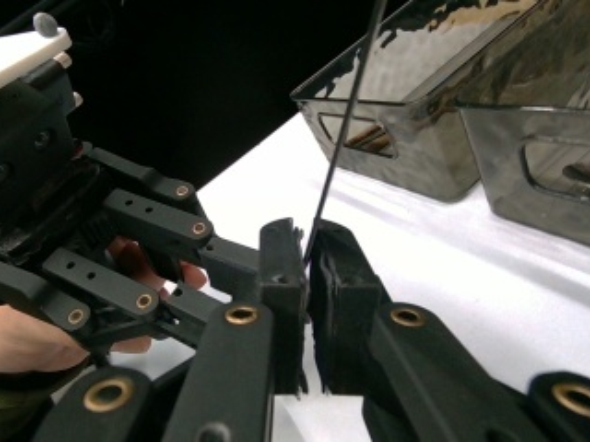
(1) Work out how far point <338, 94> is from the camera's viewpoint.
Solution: Depth: 370 millimeters.
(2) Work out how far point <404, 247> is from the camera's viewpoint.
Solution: Depth: 257 millimeters.
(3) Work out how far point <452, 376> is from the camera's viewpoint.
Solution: Depth: 57 millimeters.
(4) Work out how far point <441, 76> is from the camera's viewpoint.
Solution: Depth: 400 millimeters.
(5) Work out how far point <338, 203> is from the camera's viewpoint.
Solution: Depth: 329 millimeters.
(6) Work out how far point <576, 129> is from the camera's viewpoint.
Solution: Depth: 160 millimeters.
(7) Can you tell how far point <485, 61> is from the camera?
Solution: Point <485, 61> sits about 233 millimeters away.
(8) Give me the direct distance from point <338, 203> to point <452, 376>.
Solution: Just about 275 millimeters.
